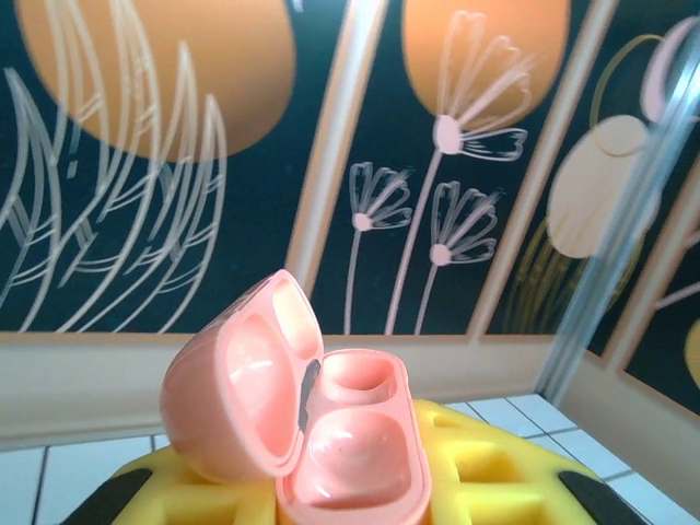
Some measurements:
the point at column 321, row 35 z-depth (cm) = 45
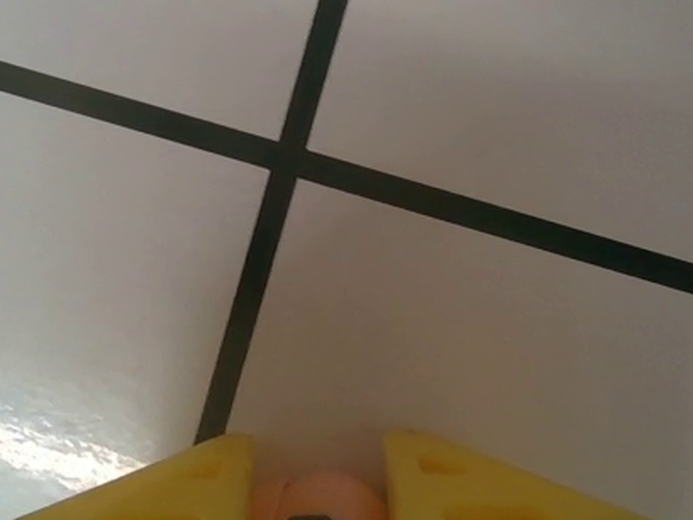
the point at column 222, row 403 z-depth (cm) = 10
